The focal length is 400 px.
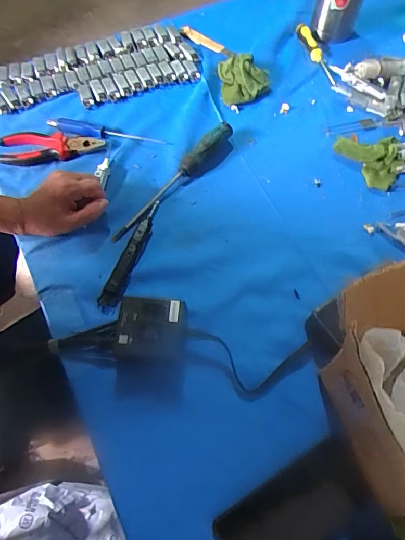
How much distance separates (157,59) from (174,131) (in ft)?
0.505

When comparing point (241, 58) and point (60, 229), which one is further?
point (241, 58)

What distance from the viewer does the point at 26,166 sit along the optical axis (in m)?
0.598

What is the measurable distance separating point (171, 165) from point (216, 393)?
1.107 feet

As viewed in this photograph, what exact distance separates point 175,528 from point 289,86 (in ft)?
2.170

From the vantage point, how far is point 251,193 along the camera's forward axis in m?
0.597

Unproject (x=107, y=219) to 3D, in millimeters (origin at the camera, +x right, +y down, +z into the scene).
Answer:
(-133, -71, 562)

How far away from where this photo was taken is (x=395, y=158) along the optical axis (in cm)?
59.4

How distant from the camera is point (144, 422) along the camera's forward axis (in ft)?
1.541

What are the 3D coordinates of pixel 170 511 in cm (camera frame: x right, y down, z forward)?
(-3.5, 26.6, 44.3)

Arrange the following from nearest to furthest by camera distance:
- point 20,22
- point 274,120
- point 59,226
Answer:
point 59,226 → point 274,120 → point 20,22

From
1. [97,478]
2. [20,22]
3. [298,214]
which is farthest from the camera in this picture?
[20,22]

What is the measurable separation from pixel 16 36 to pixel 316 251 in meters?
1.659

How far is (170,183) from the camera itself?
592mm

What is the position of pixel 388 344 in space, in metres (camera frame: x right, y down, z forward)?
(0.178, 0.072, 0.386)

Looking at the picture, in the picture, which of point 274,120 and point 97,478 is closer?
point 274,120

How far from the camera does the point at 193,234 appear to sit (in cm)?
56.3

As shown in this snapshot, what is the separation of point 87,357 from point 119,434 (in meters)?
0.097

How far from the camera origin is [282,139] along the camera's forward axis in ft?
2.106

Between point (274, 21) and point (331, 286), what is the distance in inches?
21.99

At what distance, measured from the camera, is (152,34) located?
0.717 meters

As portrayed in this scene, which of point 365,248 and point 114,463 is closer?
point 114,463

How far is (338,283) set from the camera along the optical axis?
0.530 m
